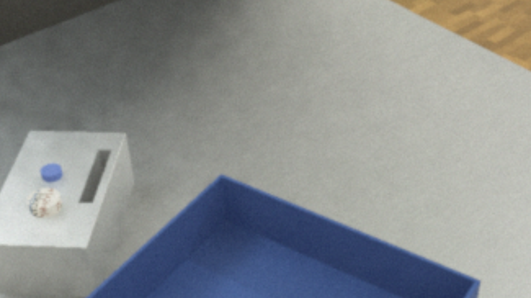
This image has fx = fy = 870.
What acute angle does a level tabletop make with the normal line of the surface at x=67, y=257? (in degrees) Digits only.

0

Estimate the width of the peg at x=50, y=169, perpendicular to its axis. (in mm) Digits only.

20

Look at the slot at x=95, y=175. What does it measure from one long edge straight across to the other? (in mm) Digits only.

14

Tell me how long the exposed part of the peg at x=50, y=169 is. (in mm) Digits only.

7

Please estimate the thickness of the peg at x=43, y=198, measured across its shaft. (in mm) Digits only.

30

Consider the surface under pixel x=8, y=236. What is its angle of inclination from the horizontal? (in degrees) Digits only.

2

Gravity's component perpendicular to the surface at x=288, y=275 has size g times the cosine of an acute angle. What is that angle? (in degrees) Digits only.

0

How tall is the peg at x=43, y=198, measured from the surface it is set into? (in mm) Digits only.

11

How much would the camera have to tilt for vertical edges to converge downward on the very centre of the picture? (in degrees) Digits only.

52

